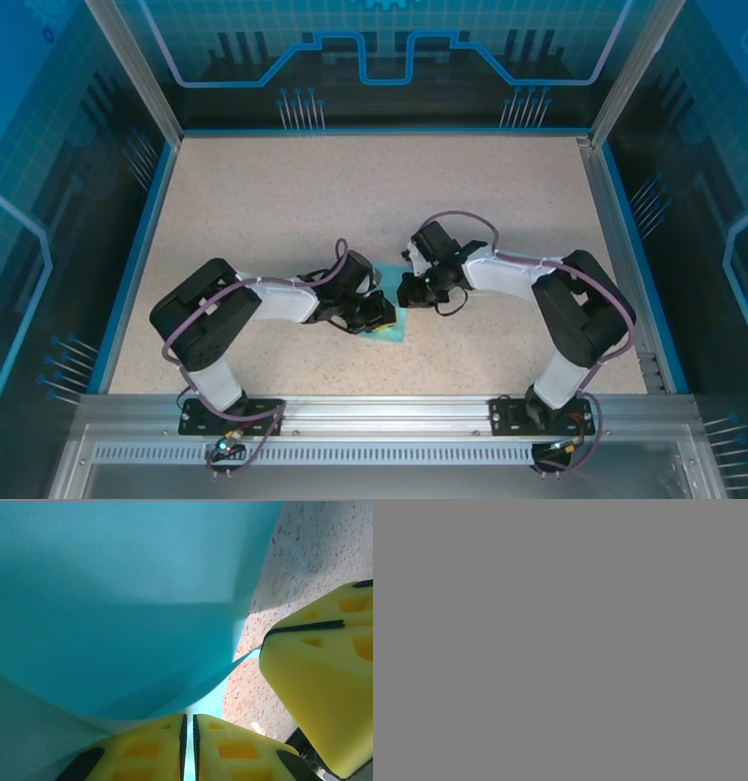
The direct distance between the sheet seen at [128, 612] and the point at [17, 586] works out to 2.3 cm.
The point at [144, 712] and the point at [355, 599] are 7.9 cm apart.
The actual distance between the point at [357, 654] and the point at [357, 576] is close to 20.9 cm.
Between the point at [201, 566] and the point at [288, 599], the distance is 7.4 cm.
